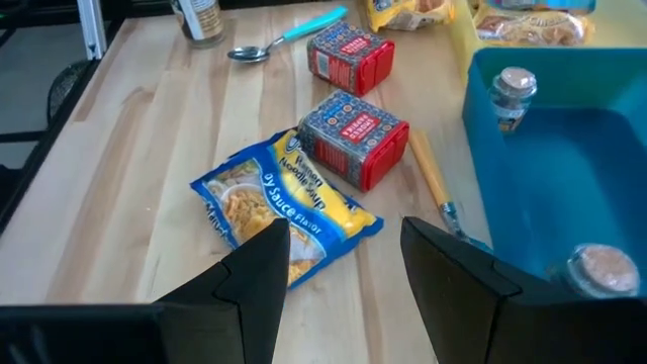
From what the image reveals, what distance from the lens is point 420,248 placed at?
0.091m

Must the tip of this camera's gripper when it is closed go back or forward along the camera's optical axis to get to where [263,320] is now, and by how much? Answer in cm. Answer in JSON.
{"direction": "back", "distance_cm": 3.5}

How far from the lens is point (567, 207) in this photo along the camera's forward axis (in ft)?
0.940

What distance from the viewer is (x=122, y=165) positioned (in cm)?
34.2

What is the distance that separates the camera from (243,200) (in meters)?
0.278

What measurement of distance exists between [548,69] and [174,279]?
1.312 ft

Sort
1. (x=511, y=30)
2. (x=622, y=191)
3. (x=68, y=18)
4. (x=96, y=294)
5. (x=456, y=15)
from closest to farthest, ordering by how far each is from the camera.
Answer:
(x=96, y=294) < (x=622, y=191) < (x=511, y=30) < (x=456, y=15) < (x=68, y=18)

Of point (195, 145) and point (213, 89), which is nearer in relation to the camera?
point (195, 145)

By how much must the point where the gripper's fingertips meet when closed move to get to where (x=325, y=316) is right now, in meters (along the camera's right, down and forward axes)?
(-0.009, 0.083, 0.135)

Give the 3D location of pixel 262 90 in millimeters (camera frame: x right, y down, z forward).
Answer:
(-73, -110, 403)

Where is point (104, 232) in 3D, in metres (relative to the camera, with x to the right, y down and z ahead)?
(-0.197, 0.047, 0.296)

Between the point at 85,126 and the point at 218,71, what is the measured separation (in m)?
0.169

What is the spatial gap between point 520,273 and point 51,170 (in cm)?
42.6

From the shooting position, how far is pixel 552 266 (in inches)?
8.85

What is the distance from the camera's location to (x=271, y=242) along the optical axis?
0.086 metres

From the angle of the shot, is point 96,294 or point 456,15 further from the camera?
point 456,15

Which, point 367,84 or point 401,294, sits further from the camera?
point 367,84

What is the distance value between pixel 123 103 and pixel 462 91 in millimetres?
407

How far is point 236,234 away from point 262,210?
2.8 centimetres

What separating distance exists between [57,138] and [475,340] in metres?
0.459

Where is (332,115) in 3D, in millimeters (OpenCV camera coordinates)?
(9, -60, 305)

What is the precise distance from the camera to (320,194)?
258mm

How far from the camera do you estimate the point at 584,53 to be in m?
0.312

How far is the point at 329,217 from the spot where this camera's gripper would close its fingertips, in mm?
143

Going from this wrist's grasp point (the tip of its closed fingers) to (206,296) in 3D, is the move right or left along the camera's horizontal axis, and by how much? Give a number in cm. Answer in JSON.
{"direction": "left", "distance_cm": 3.1}

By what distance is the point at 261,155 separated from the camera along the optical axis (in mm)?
313

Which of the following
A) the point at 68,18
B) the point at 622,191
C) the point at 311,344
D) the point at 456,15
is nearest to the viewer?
the point at 311,344
